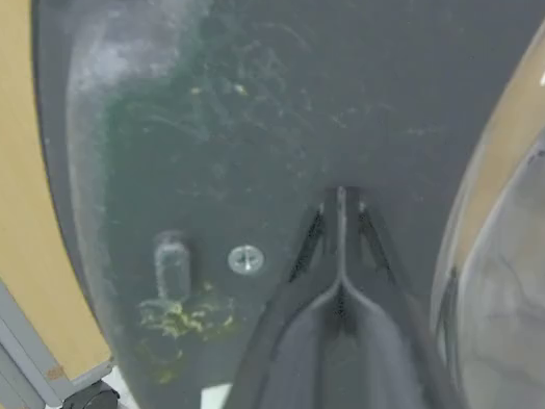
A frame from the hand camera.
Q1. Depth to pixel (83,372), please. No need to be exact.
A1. Somewhere near 758 millimeters.

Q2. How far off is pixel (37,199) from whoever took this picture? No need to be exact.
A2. Close to 634 millimeters.

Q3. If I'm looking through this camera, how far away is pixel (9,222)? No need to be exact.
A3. I'd say 625 millimeters.

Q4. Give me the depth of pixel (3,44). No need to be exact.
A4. Depth: 555 millimeters.

